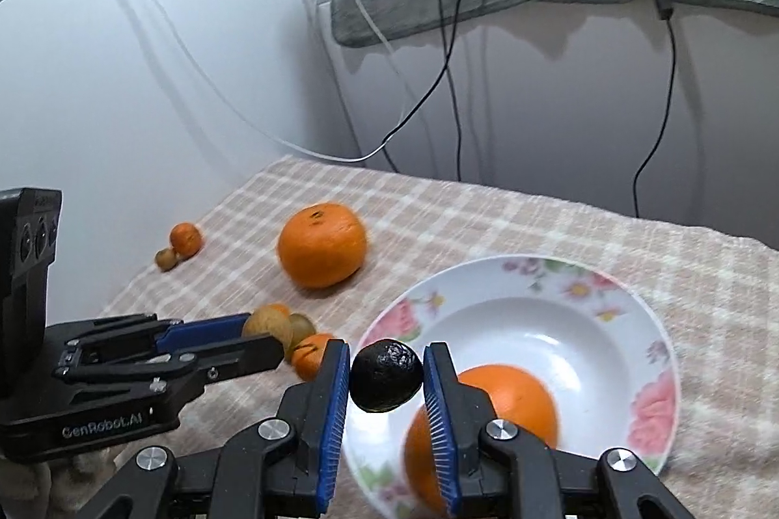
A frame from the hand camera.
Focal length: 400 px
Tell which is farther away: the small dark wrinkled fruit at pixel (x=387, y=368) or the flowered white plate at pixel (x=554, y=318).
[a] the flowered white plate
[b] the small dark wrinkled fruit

a

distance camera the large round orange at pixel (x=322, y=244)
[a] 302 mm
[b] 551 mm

a

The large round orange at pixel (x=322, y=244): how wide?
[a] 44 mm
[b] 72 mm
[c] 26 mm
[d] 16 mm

b

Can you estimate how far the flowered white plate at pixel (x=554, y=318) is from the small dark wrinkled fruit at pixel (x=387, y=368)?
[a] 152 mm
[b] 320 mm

a

